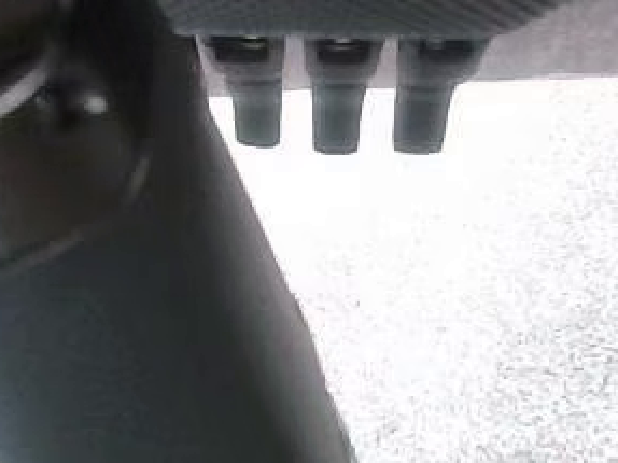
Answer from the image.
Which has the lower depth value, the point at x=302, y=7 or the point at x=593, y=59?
The point at x=302, y=7.
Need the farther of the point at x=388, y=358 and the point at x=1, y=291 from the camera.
The point at x=388, y=358.
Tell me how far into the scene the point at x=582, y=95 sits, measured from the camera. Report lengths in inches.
24.8 inches.
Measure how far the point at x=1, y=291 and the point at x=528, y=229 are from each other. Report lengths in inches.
22.0 inches.
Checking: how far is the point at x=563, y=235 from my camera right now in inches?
21.7 inches.
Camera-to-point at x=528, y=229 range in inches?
22.5 inches.
